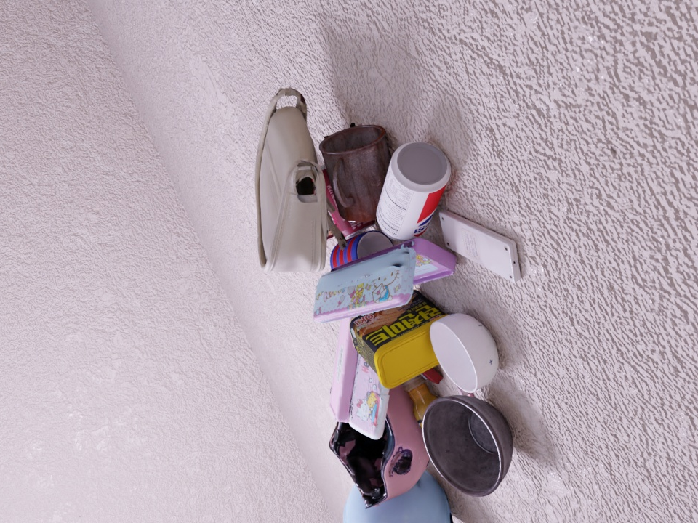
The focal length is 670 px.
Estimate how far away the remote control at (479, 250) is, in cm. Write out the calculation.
Edge pixels: (440, 225), (519, 264)
Real span across the line of sight ≈ 10.3 cm
Span in the image = √((519 - 440)² + (264 - 225)²) = 88 px
Depth = focal length · real span / span in the image = 670 · 10.3 / 88 = 78.4 cm
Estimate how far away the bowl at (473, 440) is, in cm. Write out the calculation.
Edge pixels: (469, 396), (469, 495)
Real span across the line of sight ≈ 14.1 cm
Span in the image = 495 - 396 = 99 px
Depth = focal length · real span / span in the image = 670 · 14.1 / 99 = 95.4 cm
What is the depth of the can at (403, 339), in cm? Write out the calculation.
Edge pixels: (357, 353), (445, 314)
Real span across the line of sight ≈ 14.0 cm
Span in the image = √((445 - 357)² + (353 - 314)²) = 96 px
Depth = focal length · real span / span in the image = 670 · 14.0 / 96 = 97.7 cm
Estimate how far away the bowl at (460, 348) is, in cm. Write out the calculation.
Edge pixels: (446, 315), (483, 388)
Real span across the line of sight ≈ 10.8 cm
Span in the image = √((483 - 446)² + (388 - 315)²) = 82 px
Depth = focal length · real span / span in the image = 670 · 10.8 / 82 = 88.2 cm
